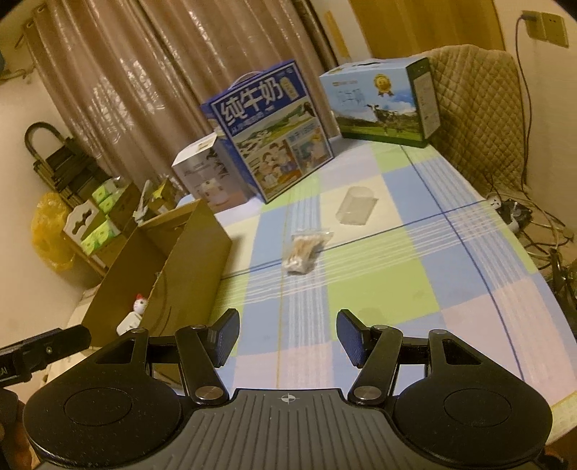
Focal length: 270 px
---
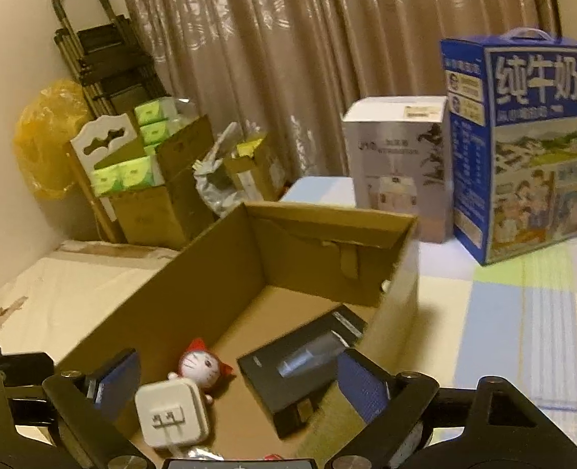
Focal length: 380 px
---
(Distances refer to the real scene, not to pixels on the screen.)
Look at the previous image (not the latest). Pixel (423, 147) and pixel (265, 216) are 41 centimeters apart.
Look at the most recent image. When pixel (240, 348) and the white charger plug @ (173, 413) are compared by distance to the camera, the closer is the white charger plug @ (173, 413).
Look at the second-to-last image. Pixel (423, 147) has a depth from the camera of 55 centimeters.
